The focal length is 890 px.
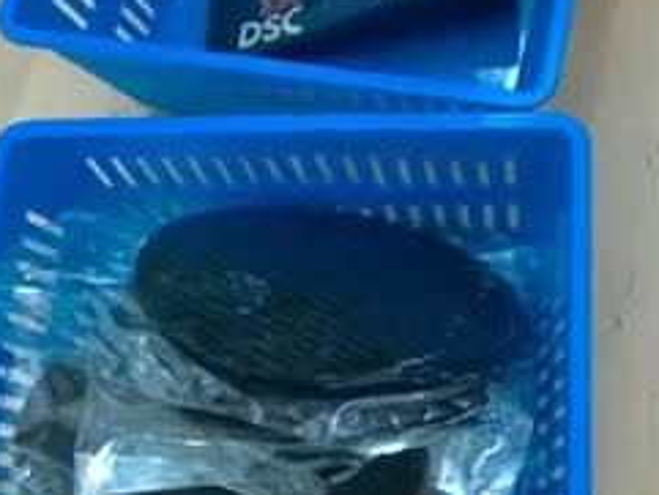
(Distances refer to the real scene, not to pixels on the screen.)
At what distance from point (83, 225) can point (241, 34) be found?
0.085m

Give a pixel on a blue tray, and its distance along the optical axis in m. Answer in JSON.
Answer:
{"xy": [523, 170], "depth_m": 0.223}

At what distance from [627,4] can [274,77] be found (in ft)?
0.411

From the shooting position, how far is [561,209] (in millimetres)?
215

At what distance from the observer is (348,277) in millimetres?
211

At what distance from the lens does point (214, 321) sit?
7.83 inches

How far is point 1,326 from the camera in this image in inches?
8.73

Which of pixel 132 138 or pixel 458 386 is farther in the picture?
pixel 132 138

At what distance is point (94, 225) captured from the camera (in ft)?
0.828

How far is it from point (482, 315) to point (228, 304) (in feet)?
0.198

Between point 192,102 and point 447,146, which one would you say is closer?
point 447,146

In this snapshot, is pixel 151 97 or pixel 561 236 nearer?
pixel 561 236

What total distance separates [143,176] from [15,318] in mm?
51

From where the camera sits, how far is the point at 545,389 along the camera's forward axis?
209mm

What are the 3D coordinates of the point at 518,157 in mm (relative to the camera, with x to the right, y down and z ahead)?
(48, -23, 220)

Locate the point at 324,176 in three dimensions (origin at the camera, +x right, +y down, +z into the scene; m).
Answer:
(0.000, -0.018, 0.239)

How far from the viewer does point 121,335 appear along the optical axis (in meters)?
0.200

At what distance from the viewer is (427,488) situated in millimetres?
91
